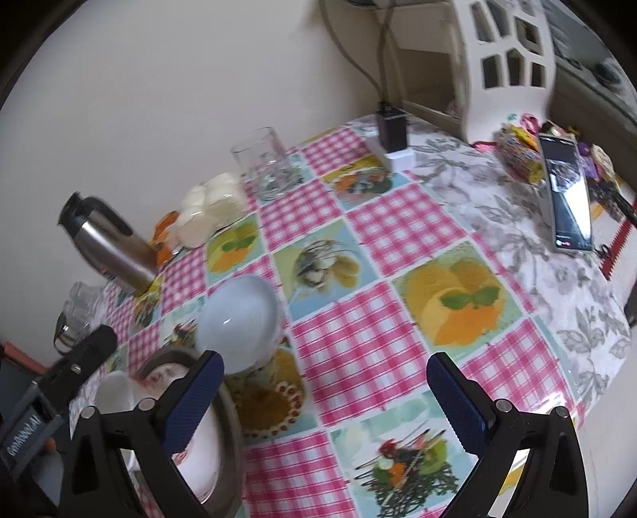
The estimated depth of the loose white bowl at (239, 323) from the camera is 28.8 cm.
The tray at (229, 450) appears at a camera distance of 17.1 cm.
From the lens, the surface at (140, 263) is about 42.3 cm away.
